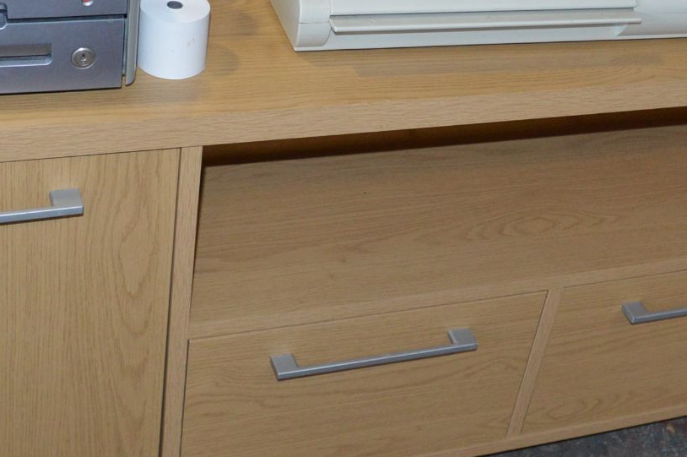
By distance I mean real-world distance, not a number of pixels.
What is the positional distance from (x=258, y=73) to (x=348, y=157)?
41 centimetres

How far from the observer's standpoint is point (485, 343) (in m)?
1.52

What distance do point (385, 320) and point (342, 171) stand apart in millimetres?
269

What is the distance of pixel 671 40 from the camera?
4.67ft

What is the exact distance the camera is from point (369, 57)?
4.33 ft

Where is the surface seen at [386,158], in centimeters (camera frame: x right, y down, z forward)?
(6, -10, 166)

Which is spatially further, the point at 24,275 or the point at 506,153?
the point at 506,153

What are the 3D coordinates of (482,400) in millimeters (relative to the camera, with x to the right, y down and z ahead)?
(182, 224, 1602)

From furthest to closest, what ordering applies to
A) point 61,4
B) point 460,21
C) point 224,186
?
point 224,186 → point 460,21 → point 61,4

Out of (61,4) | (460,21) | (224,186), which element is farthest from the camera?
(224,186)

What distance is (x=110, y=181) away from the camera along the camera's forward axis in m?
1.20

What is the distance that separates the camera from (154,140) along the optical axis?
1.18 meters

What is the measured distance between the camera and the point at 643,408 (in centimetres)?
174

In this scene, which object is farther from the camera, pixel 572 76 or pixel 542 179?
pixel 542 179

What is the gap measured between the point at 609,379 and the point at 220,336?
1.90ft

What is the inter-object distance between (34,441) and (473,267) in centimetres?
54

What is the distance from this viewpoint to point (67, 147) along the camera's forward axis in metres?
1.15

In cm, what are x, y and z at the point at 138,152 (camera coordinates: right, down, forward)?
(-20, -7, 119)

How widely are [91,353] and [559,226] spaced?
601 millimetres

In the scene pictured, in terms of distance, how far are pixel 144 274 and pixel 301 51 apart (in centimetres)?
29

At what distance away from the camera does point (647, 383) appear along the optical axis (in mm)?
1702

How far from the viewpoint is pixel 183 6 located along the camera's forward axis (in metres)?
1.21

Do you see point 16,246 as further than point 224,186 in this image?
No
